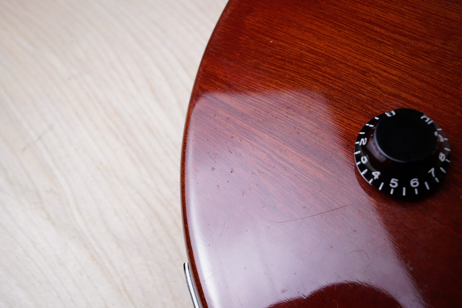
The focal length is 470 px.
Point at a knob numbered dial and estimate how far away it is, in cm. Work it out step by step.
Position in the image: (402, 153)
Edges: (355, 144), (448, 162)
Size in the image = √((448 − 355)² + (162 − 144)²) = 95 px
Actual size ≈ 2.6 cm
Depth = focal length × actual size ÷ size in the image = 470 × 2.6 ÷ 95 = 12.9 cm
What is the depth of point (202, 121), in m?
0.16
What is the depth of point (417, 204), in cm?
13.6
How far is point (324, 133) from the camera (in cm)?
15.0
